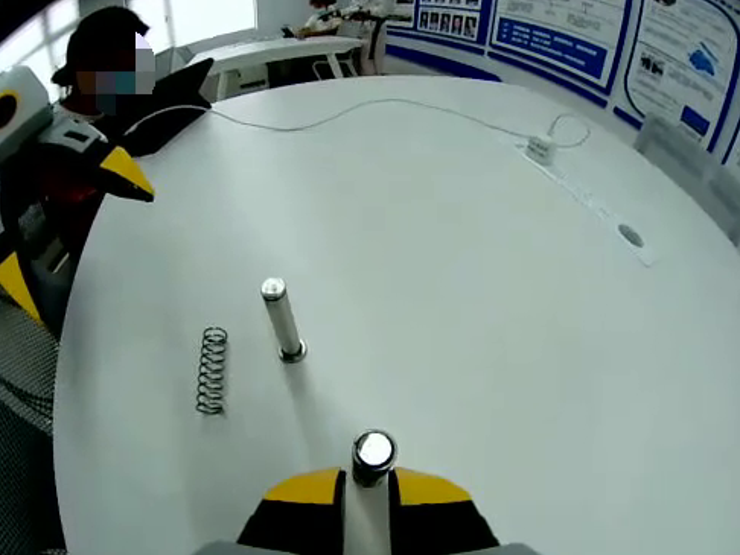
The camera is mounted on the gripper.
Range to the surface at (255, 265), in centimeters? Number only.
23.2
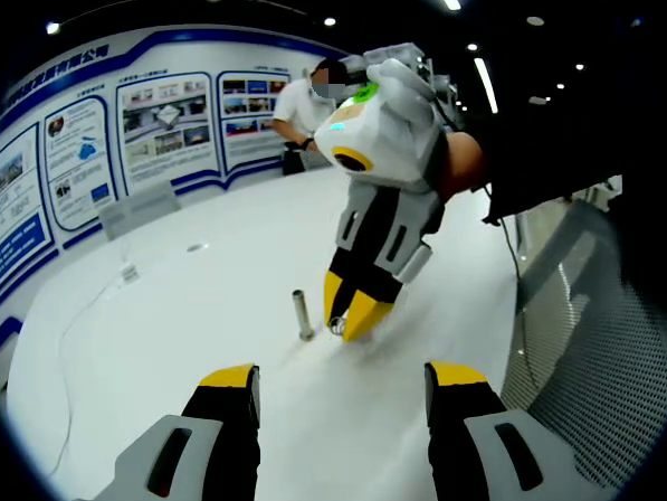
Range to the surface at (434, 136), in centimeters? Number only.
12.7
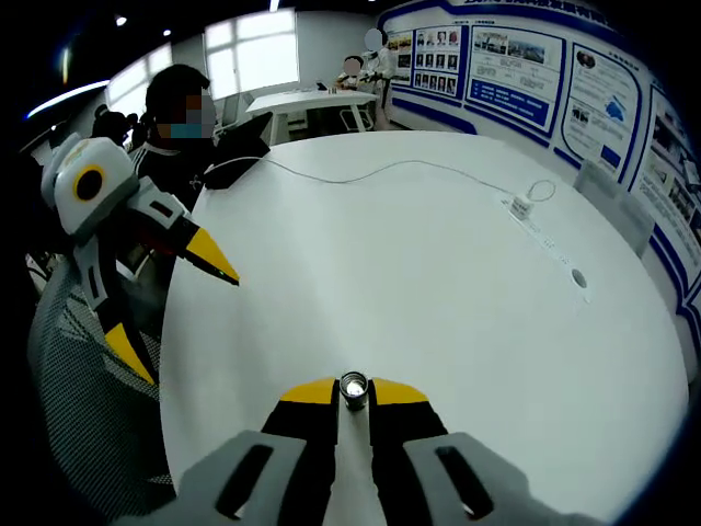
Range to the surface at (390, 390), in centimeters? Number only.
8.6
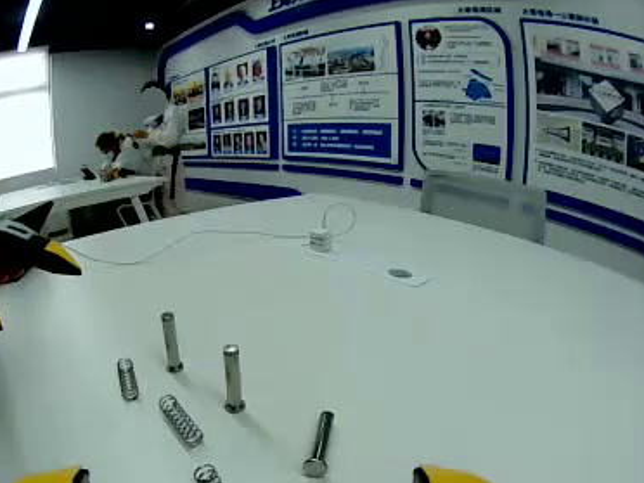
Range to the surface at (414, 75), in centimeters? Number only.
216.8
